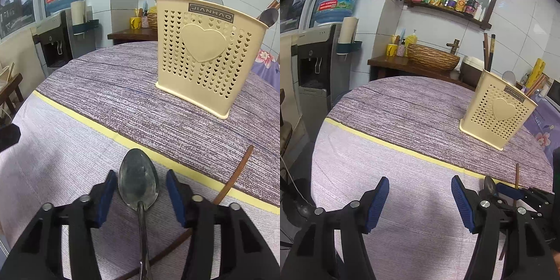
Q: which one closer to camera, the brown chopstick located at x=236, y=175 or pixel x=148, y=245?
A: Pixel x=148, y=245
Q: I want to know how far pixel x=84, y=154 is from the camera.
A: Approx. 5.6 inches
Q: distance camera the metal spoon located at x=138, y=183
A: Approx. 4.3 inches
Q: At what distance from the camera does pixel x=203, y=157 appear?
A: Approx. 5.4 inches
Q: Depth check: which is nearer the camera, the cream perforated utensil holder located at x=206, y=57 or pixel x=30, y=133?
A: The cream perforated utensil holder located at x=206, y=57
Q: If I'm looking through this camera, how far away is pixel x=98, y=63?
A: Approx. 11.5 inches
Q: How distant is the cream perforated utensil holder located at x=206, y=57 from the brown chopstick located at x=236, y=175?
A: Approx. 5.7 inches
